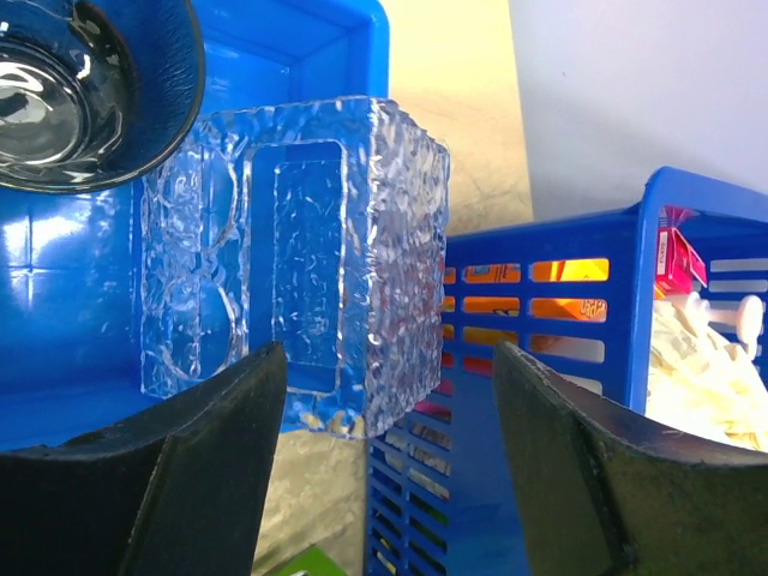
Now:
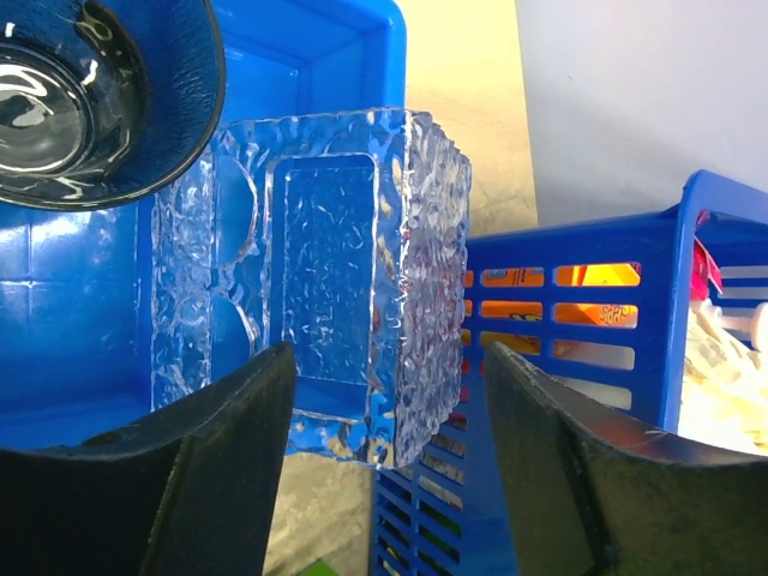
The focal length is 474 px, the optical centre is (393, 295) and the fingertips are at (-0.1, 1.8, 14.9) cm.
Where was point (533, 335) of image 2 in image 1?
[512, 330]
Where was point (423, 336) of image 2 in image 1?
[393, 314]
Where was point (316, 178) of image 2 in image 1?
[303, 170]
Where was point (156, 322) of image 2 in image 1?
[146, 304]
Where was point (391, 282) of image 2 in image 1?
[359, 261]
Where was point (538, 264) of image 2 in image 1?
[516, 260]
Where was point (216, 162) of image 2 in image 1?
[205, 154]
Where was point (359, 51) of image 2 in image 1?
[344, 47]
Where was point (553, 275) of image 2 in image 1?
[529, 271]
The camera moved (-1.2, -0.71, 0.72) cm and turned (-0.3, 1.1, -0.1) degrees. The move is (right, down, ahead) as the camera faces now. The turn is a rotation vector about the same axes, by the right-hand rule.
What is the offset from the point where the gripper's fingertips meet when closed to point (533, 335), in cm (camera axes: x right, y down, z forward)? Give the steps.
In image 1: (512, 330)
Lens distortion: small
Corrected for the turn = (512, 330) rotated by (0.3, -1.1, 0.1) degrees = (502, 328)
Parallax in x = 502 − 533 = -31 px
Pixels from centre = 502 − 393 = 109 px
Depth = (focal length × move right − pixels from centre × move ahead) ÷ parallax = (474 × (-1.2) − 109 × 0.72) ÷ (-31) = (-568.8 − 78.48) ÷ (-31) = -647.28 ÷ (-31) = 20.9 cm
Right of the camera = (x − centre x) × depth ÷ focal length = (533 − 393) × 20.9 ÷ 474 = 6.2 cm
Down from the camera = (y − centre y) × depth ÷ focal length = (335 − 295) × 20.9 ÷ 474 = 1.8 cm
Offset = (right, down, depth) − fingertips = (6.2, 1.8, 20.9) − (-0.1, 1.8, 14.9) = (6.3, 0.0, 6.0) cm
Between the fingers? no
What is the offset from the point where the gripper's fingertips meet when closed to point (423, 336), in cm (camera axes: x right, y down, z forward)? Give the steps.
In image 1: (393, 314)
Lens distortion: small
Corrected for the turn = (393, 314) rotated by (0.3, -1.1, 0.1) degrees = (384, 312)
Parallax in x = 384 − 423 = -39 px
Pixels from centre = 384 − 393 = -9 px
Depth = (focal length × move right − pixels from centre × move ahead) ÷ parallax = (474 × (-1.2) − (-9) × 0.72) ÷ (-39) = (-568.8 − (-6.48)) ÷ (-39) = -562.32 ÷ (-39) = 14.4 cm
Right of the camera = (x − centre x) × depth ÷ focal length = (423 − 393) × 14.4 ÷ 474 = 0.9 cm
Down from the camera = (y − centre y) × depth ÷ focal length = (336 − 295) × 14.4 ÷ 474 = 1.2 cm
Offset = (right, down, depth) − fingertips = (0.9, 1.2, 14.4) − (-0.1, 1.8, 14.9) = (1.0, -0.6, -0.5) cm
Between the fingers? yes
